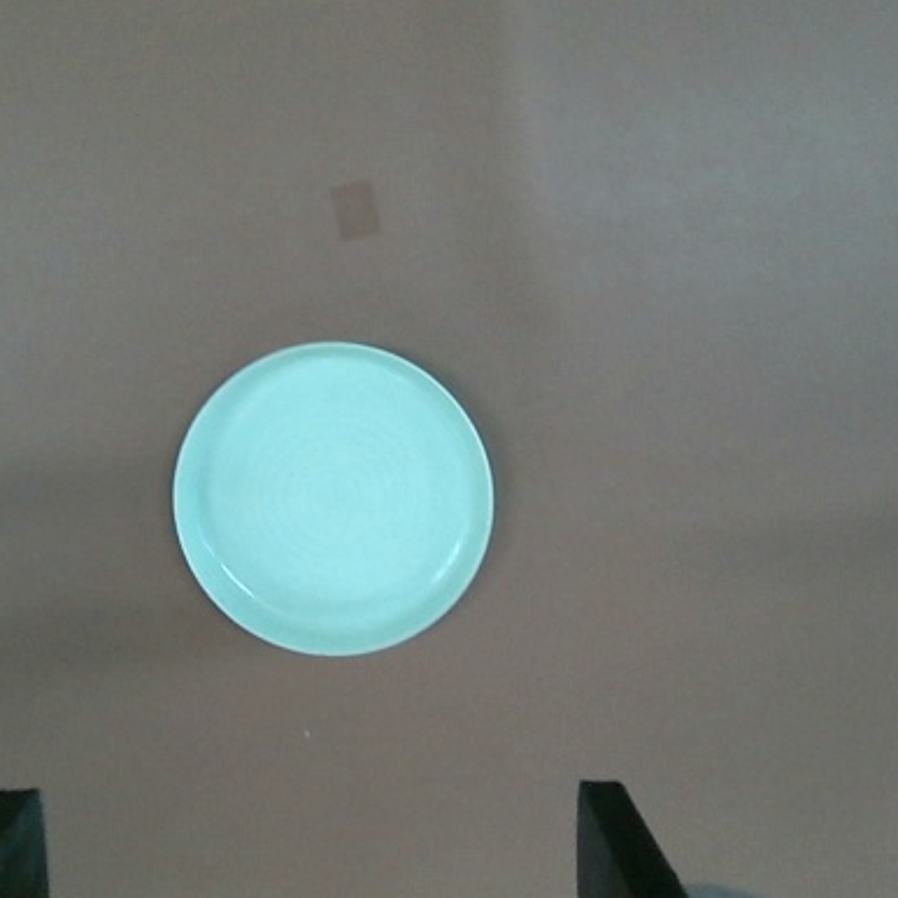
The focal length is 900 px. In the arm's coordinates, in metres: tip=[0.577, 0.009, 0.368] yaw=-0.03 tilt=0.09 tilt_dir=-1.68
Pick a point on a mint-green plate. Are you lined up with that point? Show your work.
Mint-green plate: at (331, 475)
Where the gripper would land: (359, 457)
Error right in the picture ≈ -0.017 m
Error up in the picture ≈ -0.012 m
Picture right, in the arm's axes = (cos(yaw), sin(yaw)) = (cos(-0.03), sin(-0.03)) = (1.000, -0.030)
Picture up, in the arm's axes = (-sin(yaw), cos(yaw)) = (0.030, 1.000)
Move = error right × picture right + error up × picture up = -0.017 × (1.000, -0.030) + (-0.012) × (0.030, 1.000) = (-0.017, -0.011) m
New position = tip + move = (0.577, 0.009) + (-0.017, -0.011) = (0.560, -0.002) m
Length of the move = √((-0.017)² + (-0.011)²) = 0.02025 m
Lined up (within 0.02 m)? 0.02025 ≥ 0.02, so no
